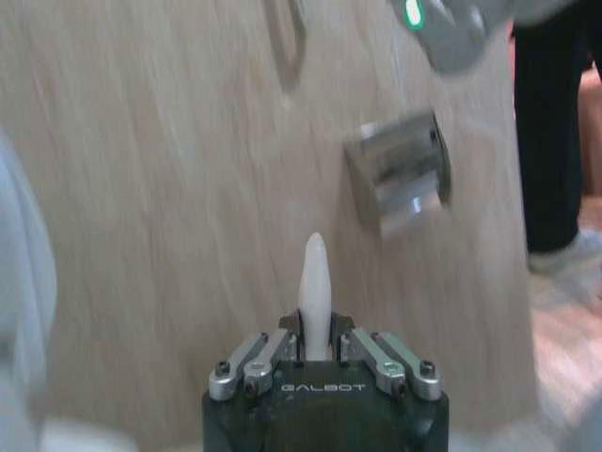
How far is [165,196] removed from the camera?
536mm

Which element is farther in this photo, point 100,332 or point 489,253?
point 489,253

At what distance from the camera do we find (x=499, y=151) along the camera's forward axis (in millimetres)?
630

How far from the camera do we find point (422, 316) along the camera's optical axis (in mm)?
646

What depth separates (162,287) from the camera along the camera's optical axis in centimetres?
54.9

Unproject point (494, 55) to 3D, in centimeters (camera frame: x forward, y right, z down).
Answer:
(59.9, 37.5, -25.8)

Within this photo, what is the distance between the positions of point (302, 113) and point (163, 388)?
460 mm

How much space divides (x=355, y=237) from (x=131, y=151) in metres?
0.419

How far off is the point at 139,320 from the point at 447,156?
1.870 feet

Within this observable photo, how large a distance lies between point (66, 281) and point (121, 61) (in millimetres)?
295

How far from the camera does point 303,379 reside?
0.428 ft

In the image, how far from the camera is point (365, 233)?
0.605 metres

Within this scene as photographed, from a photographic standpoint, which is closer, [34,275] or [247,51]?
[34,275]

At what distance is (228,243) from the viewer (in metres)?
0.561

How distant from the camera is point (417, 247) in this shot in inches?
24.67

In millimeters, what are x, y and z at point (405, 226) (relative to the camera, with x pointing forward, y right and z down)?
(617, 205, -5)

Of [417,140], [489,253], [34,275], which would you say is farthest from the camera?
[489,253]

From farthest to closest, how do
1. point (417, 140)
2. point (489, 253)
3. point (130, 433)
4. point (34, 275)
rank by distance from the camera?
1. point (489, 253)
2. point (130, 433)
3. point (417, 140)
4. point (34, 275)

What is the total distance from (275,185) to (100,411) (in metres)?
0.442

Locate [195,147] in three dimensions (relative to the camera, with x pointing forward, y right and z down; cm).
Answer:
(53.6, -19.2, -10.8)

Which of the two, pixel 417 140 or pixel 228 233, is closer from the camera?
pixel 417 140

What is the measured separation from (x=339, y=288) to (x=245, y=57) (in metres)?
0.364

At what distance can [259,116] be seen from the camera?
1.796 feet
